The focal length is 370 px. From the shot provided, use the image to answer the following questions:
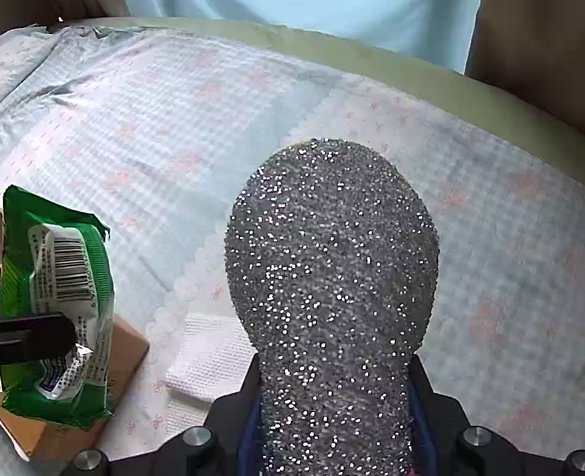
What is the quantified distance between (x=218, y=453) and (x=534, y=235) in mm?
446

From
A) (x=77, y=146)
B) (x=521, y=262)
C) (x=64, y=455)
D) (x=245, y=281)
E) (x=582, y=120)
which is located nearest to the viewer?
(x=245, y=281)

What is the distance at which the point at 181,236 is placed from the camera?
1.512 feet

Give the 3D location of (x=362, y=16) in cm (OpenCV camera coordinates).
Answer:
(15.9, -55.9, 80.6)

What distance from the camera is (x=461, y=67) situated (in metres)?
0.768

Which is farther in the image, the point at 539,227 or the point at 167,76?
the point at 167,76

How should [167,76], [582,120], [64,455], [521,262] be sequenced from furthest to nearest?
[167,76] > [582,120] > [521,262] > [64,455]

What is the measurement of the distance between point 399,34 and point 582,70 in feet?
1.639

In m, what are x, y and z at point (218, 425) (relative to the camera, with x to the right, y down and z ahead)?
(-0.019, 0.045, 0.082)

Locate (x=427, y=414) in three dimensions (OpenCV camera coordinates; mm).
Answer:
(32, 42, 79)

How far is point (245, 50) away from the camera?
0.653 m

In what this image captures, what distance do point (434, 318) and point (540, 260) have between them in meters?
0.158

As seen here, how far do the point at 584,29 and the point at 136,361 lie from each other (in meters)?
0.731

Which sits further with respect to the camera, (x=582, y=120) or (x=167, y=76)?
(x=167, y=76)

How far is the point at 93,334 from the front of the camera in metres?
0.145

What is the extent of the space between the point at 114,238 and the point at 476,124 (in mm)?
543

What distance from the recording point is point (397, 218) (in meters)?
0.110

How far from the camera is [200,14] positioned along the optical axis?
1.085 meters

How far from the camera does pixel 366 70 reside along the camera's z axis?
577mm

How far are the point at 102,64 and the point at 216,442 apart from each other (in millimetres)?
939

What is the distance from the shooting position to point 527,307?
1.138 feet

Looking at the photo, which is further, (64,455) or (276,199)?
(64,455)

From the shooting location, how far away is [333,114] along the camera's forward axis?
0.527 metres
